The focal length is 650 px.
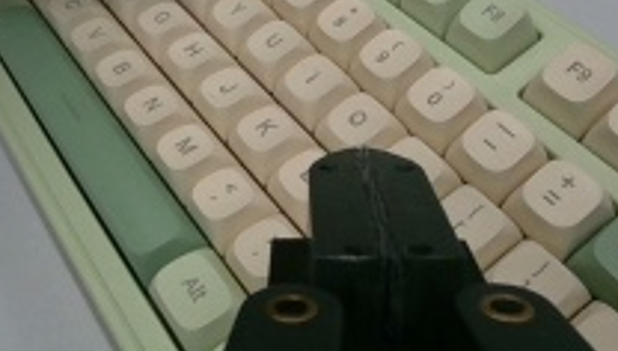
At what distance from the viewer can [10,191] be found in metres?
0.200

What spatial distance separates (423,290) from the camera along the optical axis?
74mm

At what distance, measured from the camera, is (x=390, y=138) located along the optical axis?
0.518 ft

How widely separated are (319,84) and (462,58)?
3.9 centimetres

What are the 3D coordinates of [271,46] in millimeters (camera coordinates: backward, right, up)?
(-180, -10, 36)

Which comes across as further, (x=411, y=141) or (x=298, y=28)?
(x=298, y=28)

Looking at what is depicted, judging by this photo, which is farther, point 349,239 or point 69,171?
point 69,171

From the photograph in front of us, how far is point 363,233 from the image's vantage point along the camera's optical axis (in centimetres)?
7.8

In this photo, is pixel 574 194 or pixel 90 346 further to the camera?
pixel 90 346

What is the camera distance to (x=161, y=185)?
0.164 metres

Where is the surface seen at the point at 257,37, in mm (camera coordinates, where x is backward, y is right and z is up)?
(-183, -15, 39)

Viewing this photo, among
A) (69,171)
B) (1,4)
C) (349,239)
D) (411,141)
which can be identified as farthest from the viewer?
(1,4)

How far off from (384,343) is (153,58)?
0.141m

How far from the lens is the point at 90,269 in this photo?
157 millimetres

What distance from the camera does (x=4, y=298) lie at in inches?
7.05

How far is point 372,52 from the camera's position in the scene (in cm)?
16.9

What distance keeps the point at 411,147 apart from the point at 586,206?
0.041 m

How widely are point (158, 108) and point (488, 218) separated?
0.296 feet

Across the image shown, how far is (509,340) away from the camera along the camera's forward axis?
0.206 feet

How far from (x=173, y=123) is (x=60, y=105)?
1.40 inches

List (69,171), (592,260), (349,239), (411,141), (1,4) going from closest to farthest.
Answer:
(349,239) < (592,260) < (411,141) < (69,171) < (1,4)

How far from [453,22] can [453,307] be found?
11.9 centimetres

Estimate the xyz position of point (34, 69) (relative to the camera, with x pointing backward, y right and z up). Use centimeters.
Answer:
(-19.1, -8.2, 3.2)
